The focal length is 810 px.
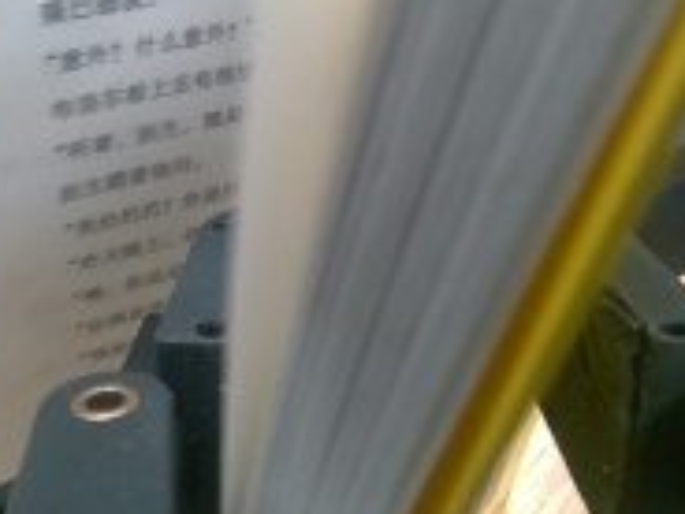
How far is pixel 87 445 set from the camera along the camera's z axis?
6.6 cm

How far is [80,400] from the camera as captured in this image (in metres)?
0.072

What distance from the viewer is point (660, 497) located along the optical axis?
72mm

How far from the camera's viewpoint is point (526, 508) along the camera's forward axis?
254 millimetres

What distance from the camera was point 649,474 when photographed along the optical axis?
0.072 m

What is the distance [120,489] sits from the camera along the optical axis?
0.203ft

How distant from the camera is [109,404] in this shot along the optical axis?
7.4 cm
